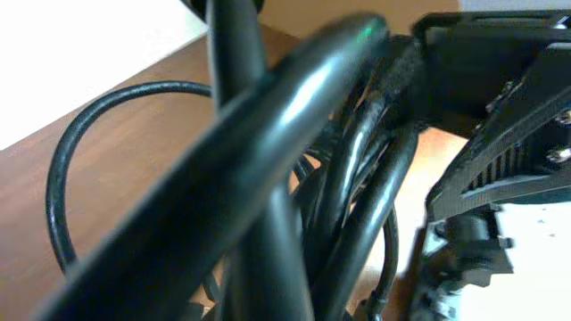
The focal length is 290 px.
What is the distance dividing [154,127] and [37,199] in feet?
0.76

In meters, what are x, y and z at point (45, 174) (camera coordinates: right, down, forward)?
(-0.419, 0.023, 0.501)

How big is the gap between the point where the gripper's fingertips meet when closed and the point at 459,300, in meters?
0.46

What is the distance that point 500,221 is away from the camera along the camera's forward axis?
13.77 inches

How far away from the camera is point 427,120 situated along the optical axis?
185mm

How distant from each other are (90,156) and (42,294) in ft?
0.80

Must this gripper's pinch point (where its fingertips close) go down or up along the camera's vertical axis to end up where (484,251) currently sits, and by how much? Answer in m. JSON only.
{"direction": "down", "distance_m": 0.075}

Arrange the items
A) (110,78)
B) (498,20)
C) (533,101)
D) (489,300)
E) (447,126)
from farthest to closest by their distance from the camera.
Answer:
(110,78)
(489,300)
(447,126)
(498,20)
(533,101)

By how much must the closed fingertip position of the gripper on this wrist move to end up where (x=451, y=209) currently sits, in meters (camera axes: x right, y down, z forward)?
(0.071, -0.013, 0.027)

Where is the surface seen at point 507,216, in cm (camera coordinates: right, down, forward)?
(27.0, 6.7, 35.0)

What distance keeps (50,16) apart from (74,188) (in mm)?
303

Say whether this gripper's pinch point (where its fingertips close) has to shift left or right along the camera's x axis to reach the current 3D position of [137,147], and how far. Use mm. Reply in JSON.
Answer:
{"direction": "left", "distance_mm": 289}

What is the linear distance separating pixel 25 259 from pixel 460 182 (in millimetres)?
548

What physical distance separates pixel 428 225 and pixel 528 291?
179 millimetres

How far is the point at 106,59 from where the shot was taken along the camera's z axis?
2.058 feet

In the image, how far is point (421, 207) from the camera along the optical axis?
570 millimetres

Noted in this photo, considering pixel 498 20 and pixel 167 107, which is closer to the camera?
pixel 498 20

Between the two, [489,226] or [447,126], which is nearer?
[447,126]

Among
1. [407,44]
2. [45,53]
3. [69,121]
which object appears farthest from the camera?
[69,121]

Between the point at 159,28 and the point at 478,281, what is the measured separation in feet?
2.70

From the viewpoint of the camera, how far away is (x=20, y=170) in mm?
497

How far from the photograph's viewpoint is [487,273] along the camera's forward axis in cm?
35.6

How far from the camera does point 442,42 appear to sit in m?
0.15

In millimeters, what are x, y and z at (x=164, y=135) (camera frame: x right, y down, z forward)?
(-250, -54, 594)

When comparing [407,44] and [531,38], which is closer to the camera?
[531,38]

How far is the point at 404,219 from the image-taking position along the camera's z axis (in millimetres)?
545

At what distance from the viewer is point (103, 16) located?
0.58 meters
